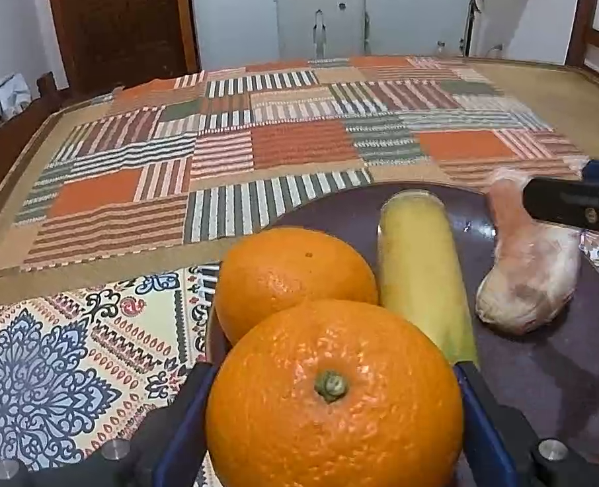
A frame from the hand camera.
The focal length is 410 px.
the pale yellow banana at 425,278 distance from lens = 15.5 centimetres
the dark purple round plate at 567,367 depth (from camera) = 14.7 centimetres
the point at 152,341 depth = 19.6 centimetres
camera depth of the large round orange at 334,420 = 7.5 centimetres
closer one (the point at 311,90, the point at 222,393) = The point at 222,393
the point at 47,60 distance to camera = 208.8 centimetres
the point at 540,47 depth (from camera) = 146.2 centimetres
